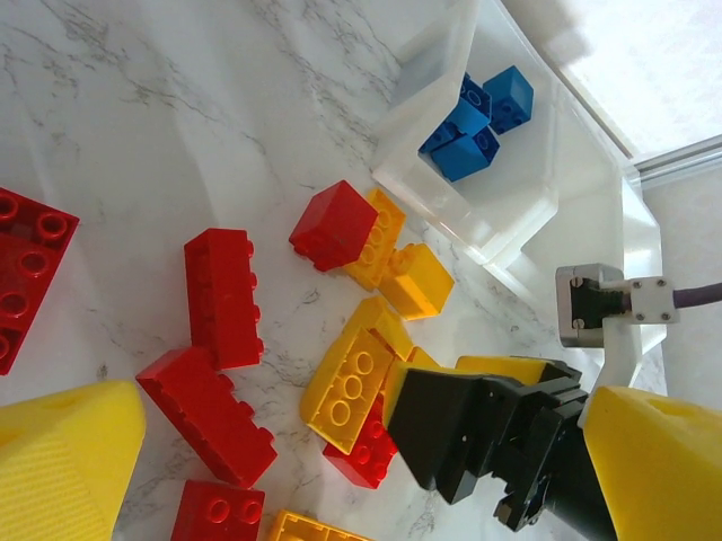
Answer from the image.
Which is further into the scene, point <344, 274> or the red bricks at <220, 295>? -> Point <344, 274>.
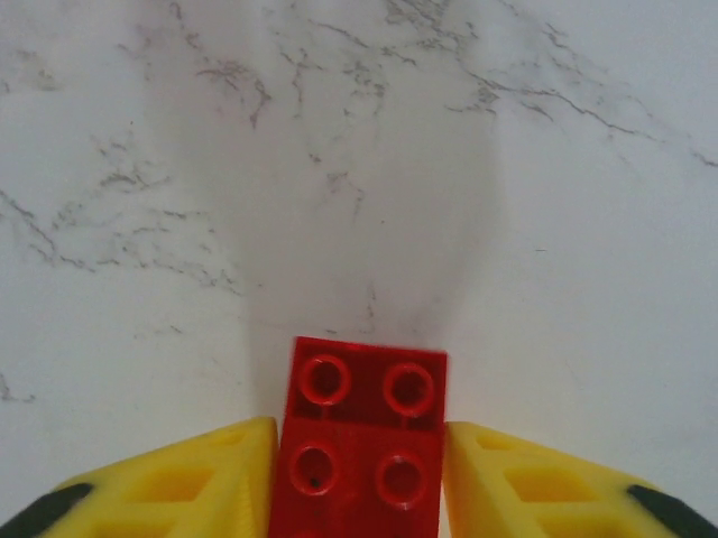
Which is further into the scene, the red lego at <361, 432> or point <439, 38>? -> Point <439, 38>.
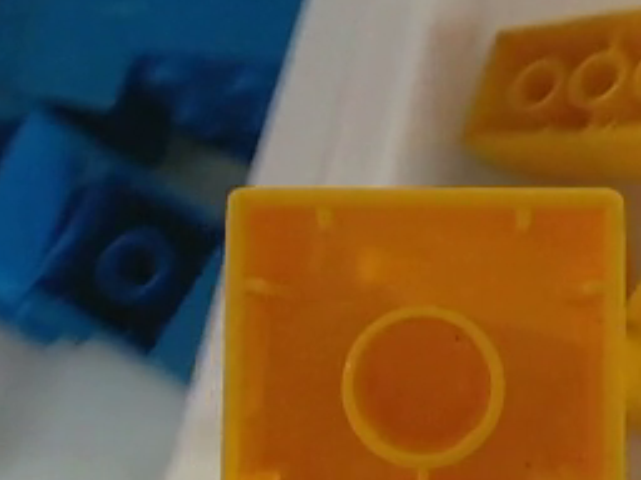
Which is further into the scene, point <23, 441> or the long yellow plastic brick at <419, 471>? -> Point <23, 441>.
